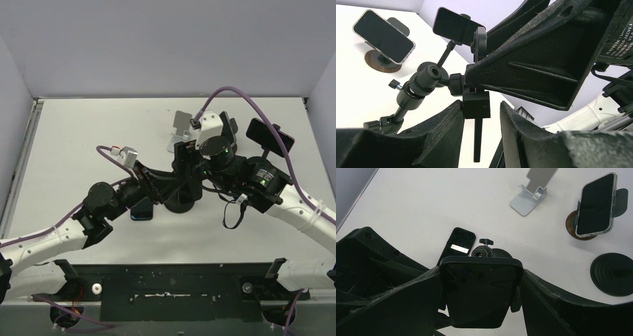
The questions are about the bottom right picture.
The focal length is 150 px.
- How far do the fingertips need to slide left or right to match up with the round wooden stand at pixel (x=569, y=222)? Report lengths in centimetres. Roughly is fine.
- 25 centimetres right.
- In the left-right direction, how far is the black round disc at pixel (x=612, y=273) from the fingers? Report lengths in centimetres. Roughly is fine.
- 33 centimetres right.
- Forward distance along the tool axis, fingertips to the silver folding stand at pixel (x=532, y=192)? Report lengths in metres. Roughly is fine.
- 0.32 metres.
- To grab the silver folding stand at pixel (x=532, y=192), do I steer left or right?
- Right.
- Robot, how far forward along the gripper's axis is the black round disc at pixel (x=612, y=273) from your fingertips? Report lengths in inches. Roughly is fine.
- 5 inches.
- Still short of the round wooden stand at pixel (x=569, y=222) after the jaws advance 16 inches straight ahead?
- No.
